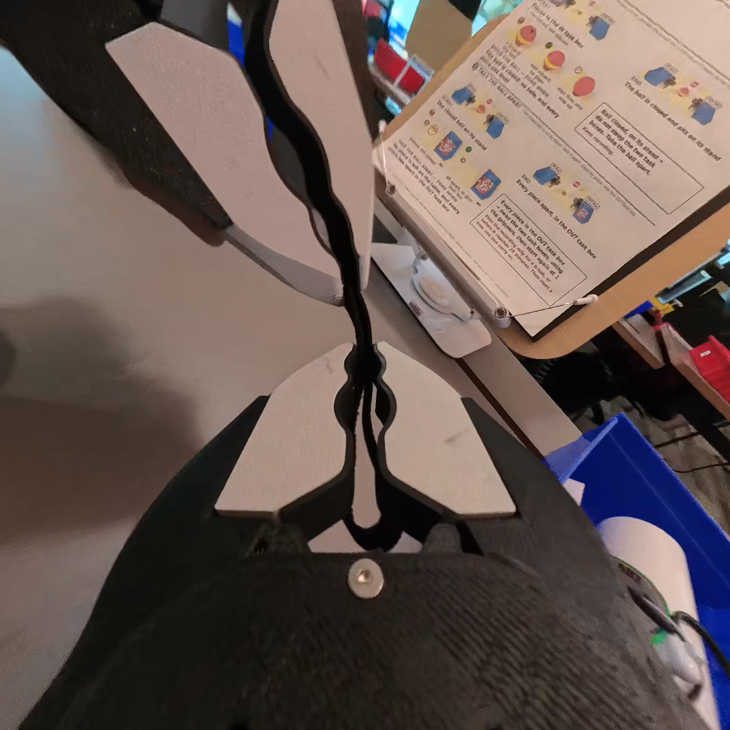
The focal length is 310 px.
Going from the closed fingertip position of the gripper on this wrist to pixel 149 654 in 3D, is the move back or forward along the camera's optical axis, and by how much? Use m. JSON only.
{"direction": "back", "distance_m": 0.103}

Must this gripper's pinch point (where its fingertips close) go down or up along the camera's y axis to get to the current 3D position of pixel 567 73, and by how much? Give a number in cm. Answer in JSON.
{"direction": "up", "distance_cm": 29.2}

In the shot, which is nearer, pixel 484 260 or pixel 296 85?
pixel 296 85

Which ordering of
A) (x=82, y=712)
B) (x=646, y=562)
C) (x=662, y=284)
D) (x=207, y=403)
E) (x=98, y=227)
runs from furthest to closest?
(x=662, y=284), (x=646, y=562), (x=98, y=227), (x=207, y=403), (x=82, y=712)

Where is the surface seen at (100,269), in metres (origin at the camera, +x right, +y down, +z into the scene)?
(-0.197, -0.071, 0.228)

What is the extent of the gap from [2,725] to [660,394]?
2.000 m

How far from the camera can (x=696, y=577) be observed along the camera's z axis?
32.0 centimetres

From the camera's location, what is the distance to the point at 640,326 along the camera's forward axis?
1493 mm

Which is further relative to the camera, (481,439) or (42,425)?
(42,425)

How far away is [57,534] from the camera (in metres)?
0.144

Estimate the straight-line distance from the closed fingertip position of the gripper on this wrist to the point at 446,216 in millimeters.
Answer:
272

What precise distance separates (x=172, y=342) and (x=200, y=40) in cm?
19.3

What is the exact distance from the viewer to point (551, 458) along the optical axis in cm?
33.7

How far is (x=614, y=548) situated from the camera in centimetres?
28.9

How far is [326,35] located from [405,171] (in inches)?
11.81

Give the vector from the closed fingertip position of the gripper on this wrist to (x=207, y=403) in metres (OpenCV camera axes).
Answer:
(-0.111, 0.035, 0.071)

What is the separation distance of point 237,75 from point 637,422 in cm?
401.7

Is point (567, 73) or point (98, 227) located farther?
point (567, 73)

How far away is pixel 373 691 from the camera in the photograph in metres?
0.039

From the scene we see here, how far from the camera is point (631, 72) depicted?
303mm

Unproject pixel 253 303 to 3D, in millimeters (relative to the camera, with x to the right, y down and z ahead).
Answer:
(-105, -59, 290)

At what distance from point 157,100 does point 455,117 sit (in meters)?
0.379

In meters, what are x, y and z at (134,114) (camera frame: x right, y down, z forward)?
(-0.054, -0.059, 0.072)

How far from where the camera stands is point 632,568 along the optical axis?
0.810ft

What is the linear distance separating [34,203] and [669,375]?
75.37 inches

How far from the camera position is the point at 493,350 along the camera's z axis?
0.513m

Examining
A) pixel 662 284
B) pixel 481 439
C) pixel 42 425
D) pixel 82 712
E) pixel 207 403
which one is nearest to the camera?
pixel 82 712
